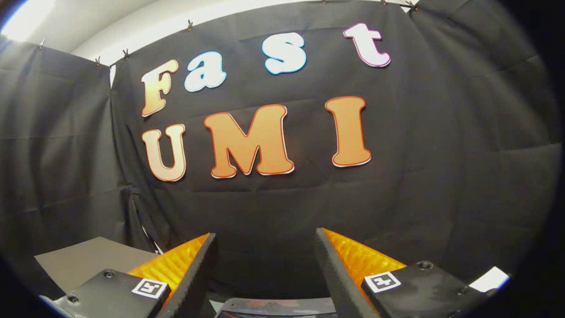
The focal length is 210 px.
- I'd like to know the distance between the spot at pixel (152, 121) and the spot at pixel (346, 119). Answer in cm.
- 102.1 cm
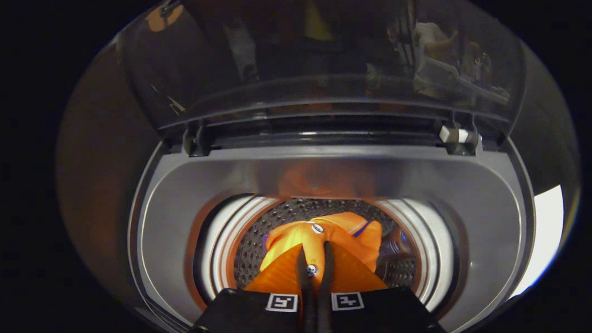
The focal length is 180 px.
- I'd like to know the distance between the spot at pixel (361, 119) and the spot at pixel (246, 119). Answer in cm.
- 8.6 cm
